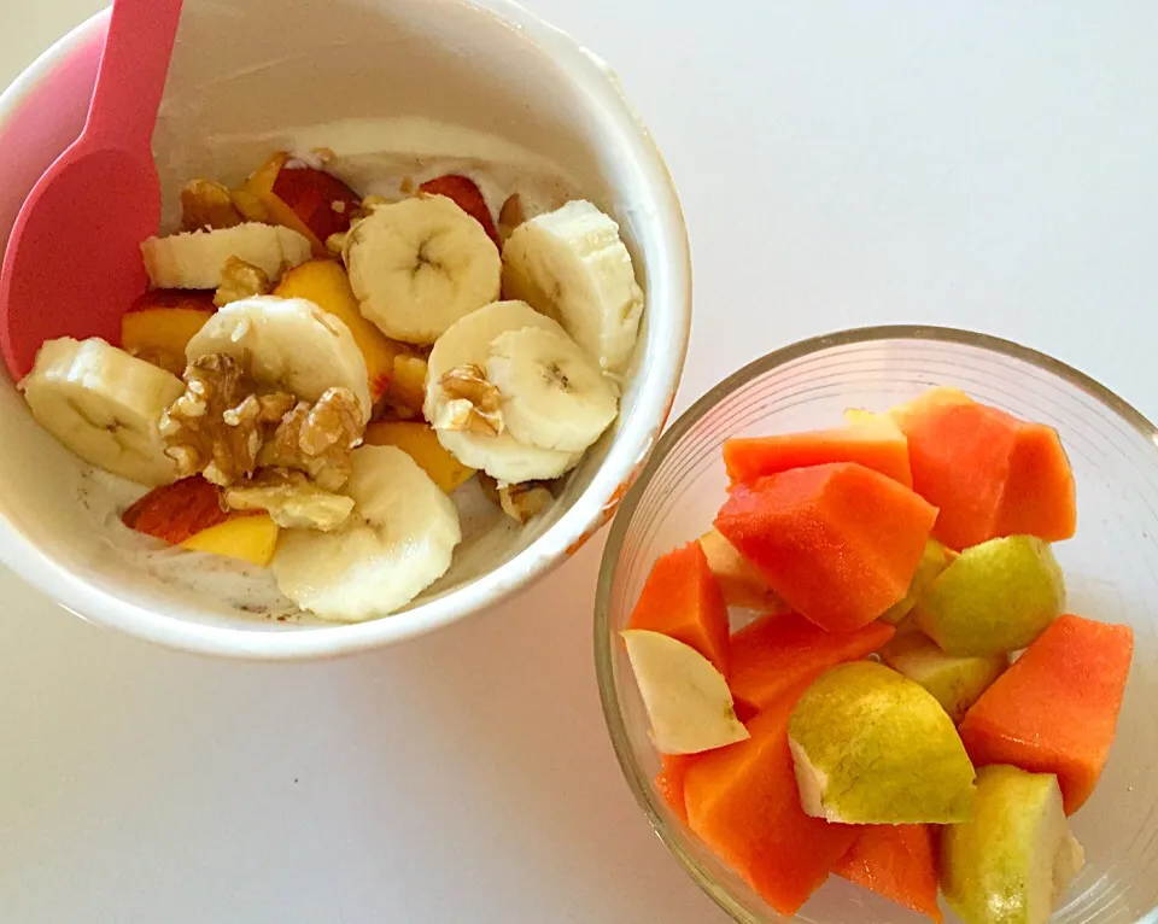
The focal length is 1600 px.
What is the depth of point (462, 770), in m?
0.29
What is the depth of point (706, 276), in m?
0.31
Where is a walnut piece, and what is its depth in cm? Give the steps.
Location: (209, 425)
Edge pixels: (206, 356), (215, 484)
Size in pixels = sqrt((215 - 206)^2 + (484 - 356)^2) = 128 px
Physical size ≈ 2.2 cm
Distance = focal length * physical size / size in pixels = 1600 * 2.2 / 128 = 27.5 cm
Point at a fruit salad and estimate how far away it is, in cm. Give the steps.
Location: (349, 376)
Edge pixels: (64, 444), (638, 304)
Size in pixels = sqrt((638 - 64)^2 + (444 - 304)^2) = 591 px
Physical size ≈ 10.2 cm
Distance = focal length * physical size / size in pixels = 1600 * 10.2 / 591 = 27.6 cm
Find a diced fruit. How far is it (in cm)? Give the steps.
Location: (764, 813)
Edge pixels: (732, 746), (800, 905)
Size in pixels = sqrt((800 - 732)^2 + (905 - 746)^2) = 173 px
Physical size ≈ 2.8 cm
Distance = focal length * physical size / size in pixels = 1600 * 2.8 / 173 = 25.9 cm
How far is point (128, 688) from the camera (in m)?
0.29
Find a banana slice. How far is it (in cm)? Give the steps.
Location: (372, 543)
Edge pixels: (302, 608), (437, 485)
Size in pixels = sqrt((437 - 302)^2 + (608 - 485)^2) = 183 px
Physical size ≈ 3.1 cm
Distance = focal length * physical size / size in pixels = 1600 * 3.1 / 183 = 27.1 cm
